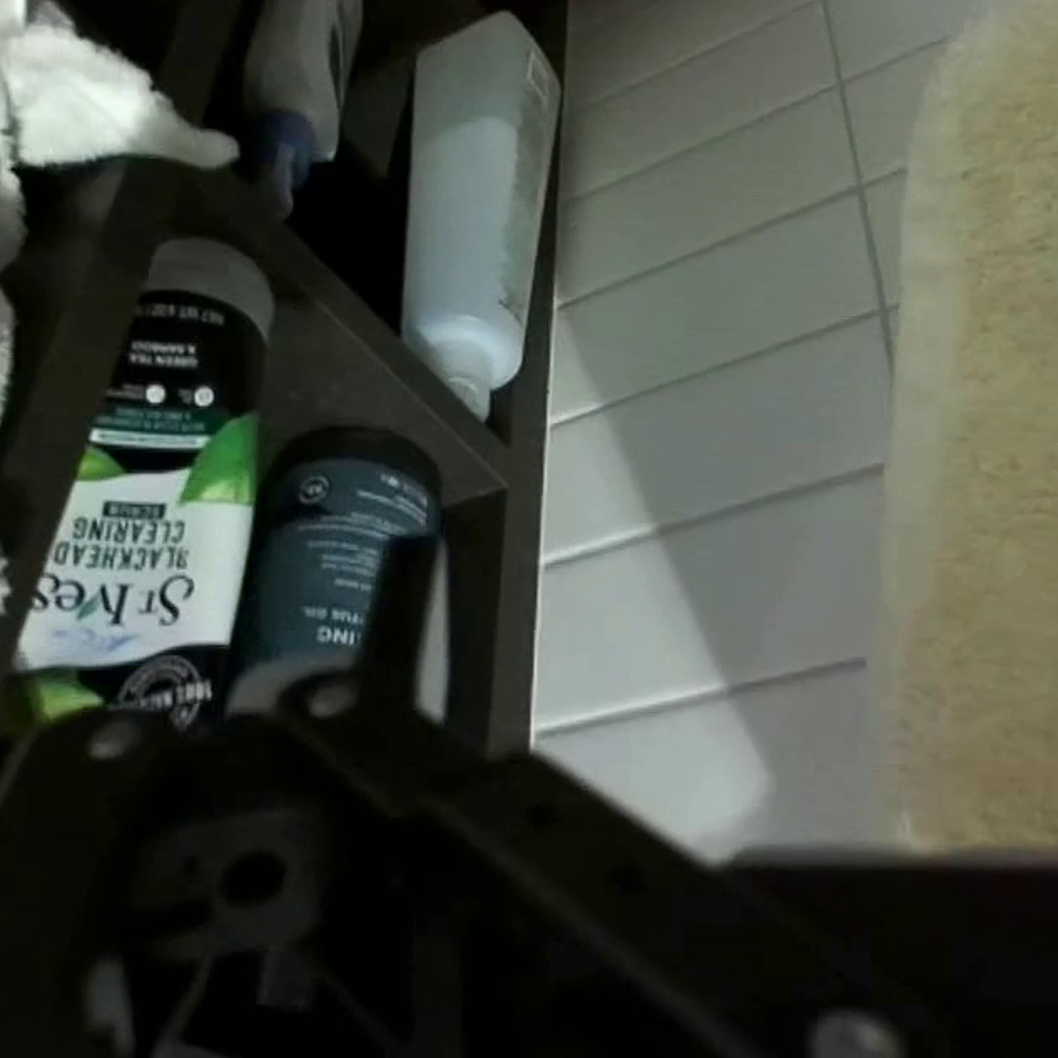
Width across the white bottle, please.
about 60mm

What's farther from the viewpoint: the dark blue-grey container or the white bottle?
the white bottle

